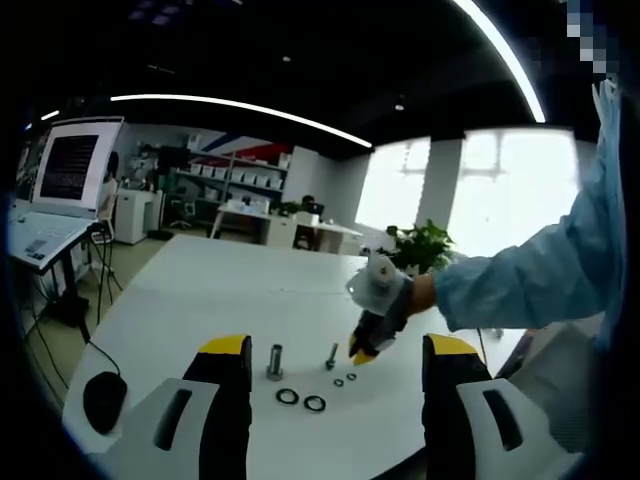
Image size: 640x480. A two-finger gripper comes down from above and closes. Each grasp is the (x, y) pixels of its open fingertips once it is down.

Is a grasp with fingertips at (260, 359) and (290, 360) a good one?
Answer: Yes

